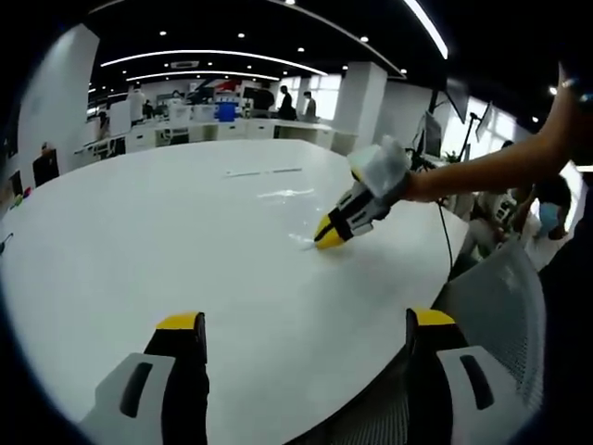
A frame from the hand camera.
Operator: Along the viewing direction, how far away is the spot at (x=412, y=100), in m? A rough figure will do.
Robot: 3.72 metres.
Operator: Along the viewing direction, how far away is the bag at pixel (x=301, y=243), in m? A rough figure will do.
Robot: 0.34 metres.
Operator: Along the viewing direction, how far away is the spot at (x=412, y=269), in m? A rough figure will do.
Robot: 0.33 metres.
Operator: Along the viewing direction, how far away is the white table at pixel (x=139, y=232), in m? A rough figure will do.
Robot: 0.28 metres.
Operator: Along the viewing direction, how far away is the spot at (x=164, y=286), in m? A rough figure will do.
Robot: 0.21 metres.
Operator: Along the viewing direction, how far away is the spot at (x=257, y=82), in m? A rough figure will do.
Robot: 5.44 metres.
